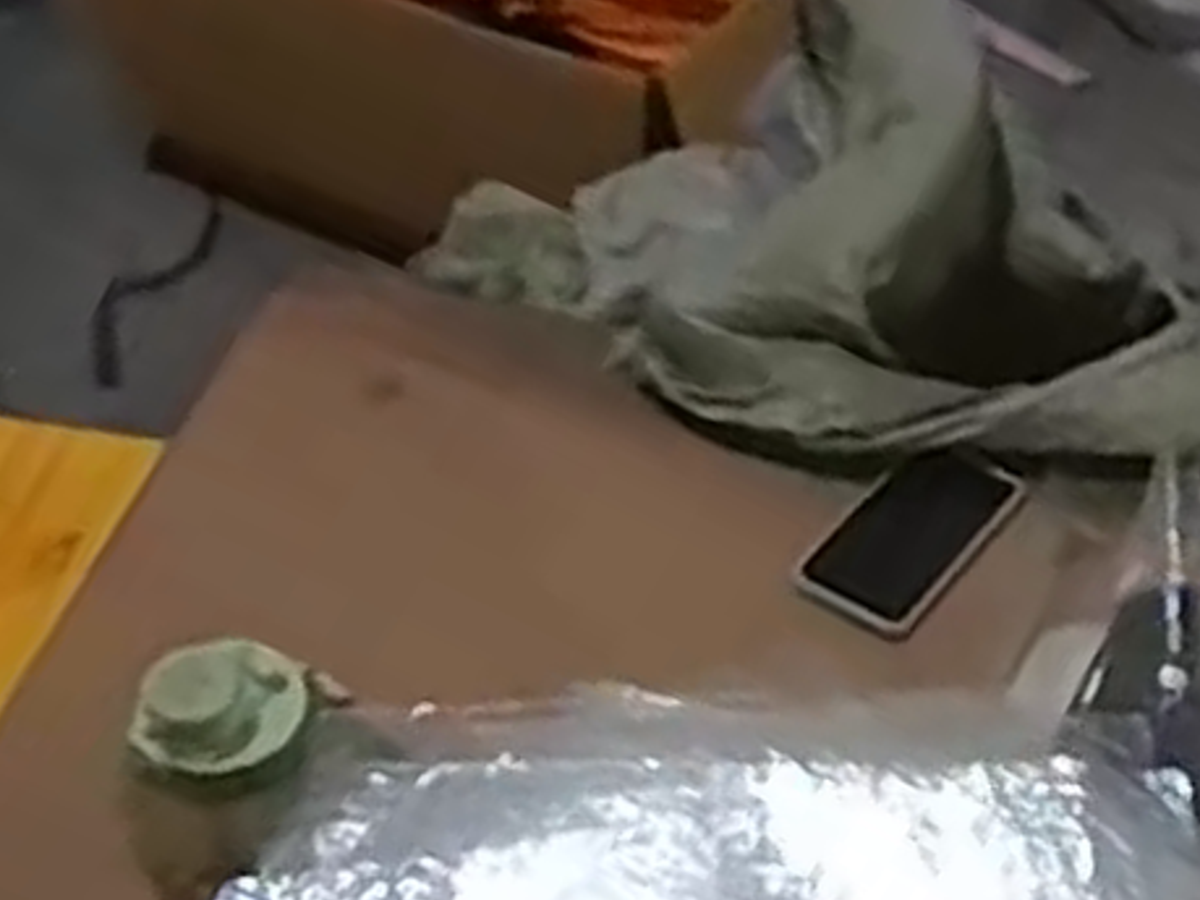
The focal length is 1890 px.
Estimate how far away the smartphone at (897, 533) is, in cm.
123.3
